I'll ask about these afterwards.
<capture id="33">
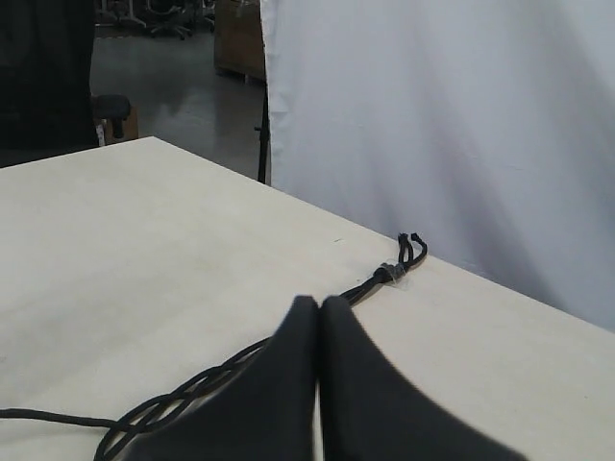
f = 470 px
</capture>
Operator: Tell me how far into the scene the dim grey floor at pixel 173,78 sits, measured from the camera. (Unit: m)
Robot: 4.57
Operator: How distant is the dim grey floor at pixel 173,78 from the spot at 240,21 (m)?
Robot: 0.88
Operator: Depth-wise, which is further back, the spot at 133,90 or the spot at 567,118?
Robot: spot at 133,90
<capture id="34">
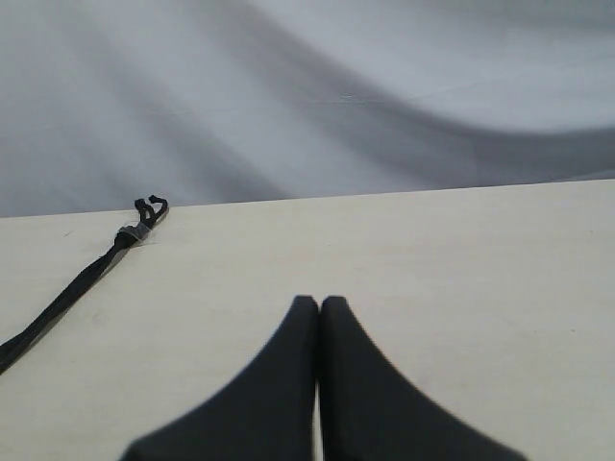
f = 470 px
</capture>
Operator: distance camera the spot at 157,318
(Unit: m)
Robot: 0.48
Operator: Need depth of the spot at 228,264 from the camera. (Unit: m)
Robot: 0.56
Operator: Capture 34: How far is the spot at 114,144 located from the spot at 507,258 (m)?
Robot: 0.86
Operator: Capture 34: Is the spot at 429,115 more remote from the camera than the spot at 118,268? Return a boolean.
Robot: true
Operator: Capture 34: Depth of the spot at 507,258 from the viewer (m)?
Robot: 0.51
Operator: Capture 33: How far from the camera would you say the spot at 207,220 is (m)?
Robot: 0.78
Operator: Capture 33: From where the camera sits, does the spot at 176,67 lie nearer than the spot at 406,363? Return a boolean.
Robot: false
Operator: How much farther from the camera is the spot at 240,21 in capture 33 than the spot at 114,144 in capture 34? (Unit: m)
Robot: 3.15
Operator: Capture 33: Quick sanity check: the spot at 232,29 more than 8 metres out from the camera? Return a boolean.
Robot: false
